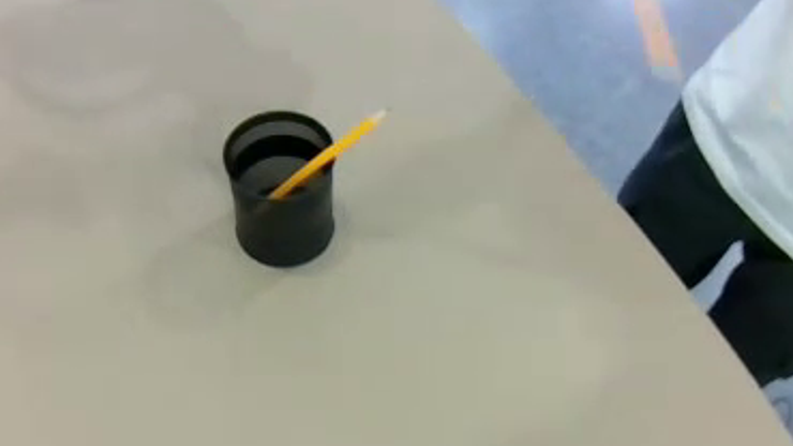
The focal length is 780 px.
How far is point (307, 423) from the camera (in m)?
0.572
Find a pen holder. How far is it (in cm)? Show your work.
Position in the image: (286, 232)
Edge pixels: (276, 112), (280, 266)
Span in pixels = √((280 − 276)² + (266 − 112)²) = 154 px
Real span ≈ 12.1 cm
Depth = focal length × real span / span in pixels = 780 × 12.1 / 154 = 61.3 cm
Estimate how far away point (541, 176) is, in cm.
66.7
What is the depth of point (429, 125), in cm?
69.1
